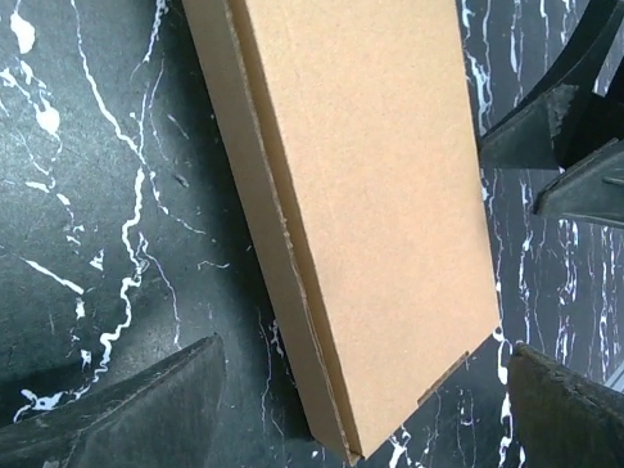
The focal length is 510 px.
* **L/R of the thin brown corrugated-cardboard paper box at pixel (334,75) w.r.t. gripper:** left
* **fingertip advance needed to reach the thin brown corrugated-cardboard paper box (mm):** 92
